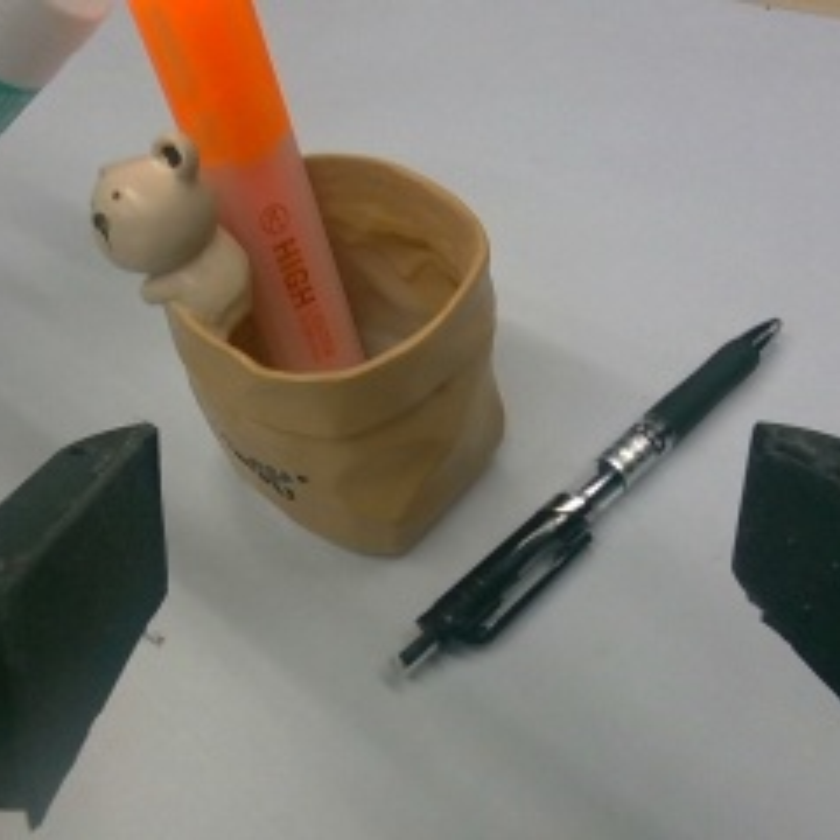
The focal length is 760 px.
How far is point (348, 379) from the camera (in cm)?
14.5
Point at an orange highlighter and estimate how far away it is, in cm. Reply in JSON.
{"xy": [253, 176], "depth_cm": 17.0}
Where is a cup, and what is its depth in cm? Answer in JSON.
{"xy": [355, 421], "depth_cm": 15.5}
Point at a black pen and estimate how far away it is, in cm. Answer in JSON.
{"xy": [593, 498], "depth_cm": 19.6}
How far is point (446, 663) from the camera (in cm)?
18.4
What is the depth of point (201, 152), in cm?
16.5
